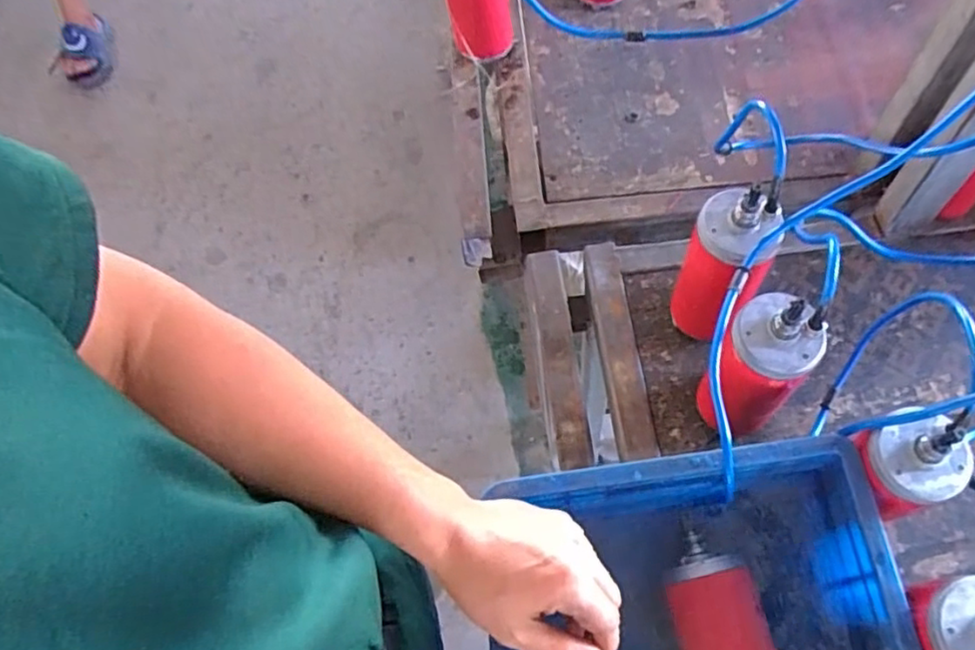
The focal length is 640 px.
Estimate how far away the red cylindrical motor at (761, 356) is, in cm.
58.5
